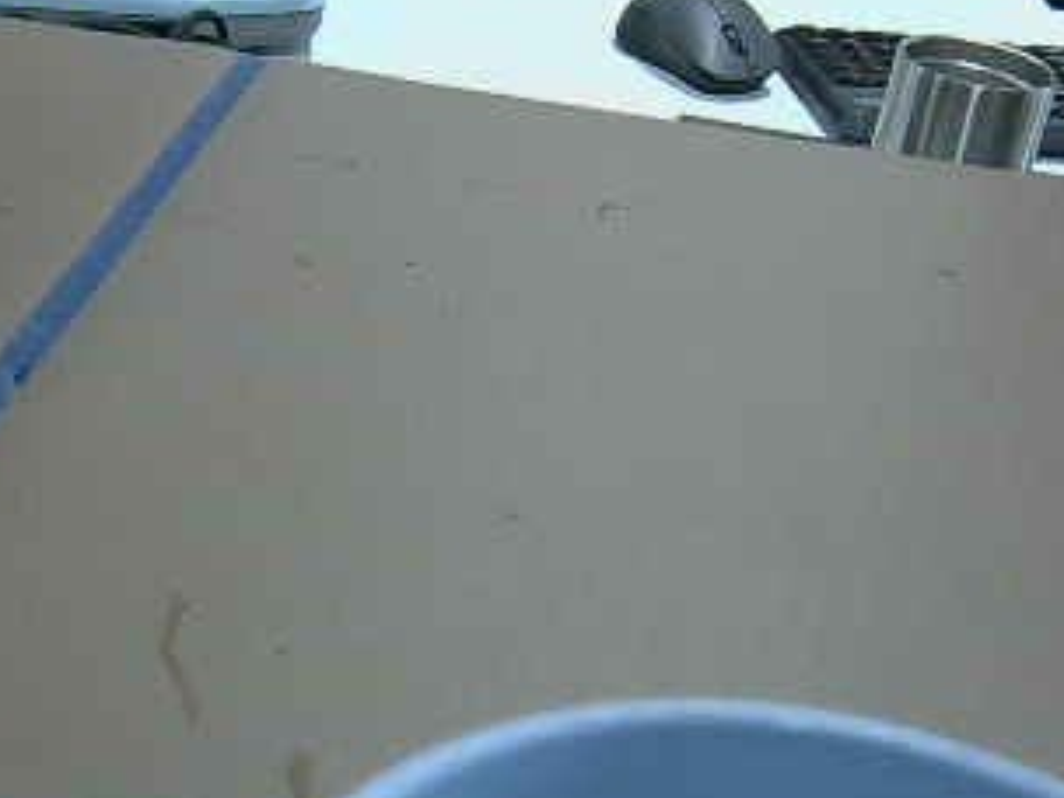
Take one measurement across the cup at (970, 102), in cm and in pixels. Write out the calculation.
Physical size ≈ 5.5 cm
Endpoints: (887, 89), (1046, 114)
Size in pixels = √((1046 − 887)² + (114 − 89)²) = 161 px
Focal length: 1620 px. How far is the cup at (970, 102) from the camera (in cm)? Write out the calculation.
Depth = focal length × physical size / size in pixels = 1620 × 5.5 / 161 = 55.3 cm
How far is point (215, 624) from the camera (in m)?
0.30
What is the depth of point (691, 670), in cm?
30.2
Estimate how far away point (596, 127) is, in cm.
52.5
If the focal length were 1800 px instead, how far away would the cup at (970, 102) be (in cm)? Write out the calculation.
Depth = focal length × physical size / size in pixels = 1800 × 5.5 / 161 = 61.5 cm
